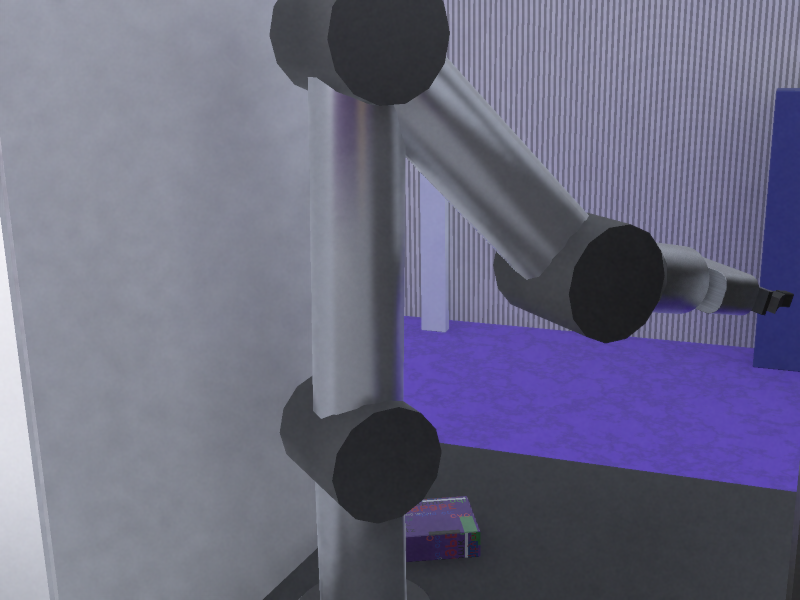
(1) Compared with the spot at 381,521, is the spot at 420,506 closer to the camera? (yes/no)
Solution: No.
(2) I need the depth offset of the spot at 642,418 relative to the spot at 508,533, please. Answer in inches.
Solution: 93.9 inches.
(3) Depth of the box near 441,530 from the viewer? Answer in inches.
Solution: 38.5 inches.
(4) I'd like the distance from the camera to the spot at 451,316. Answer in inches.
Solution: 175.9 inches.
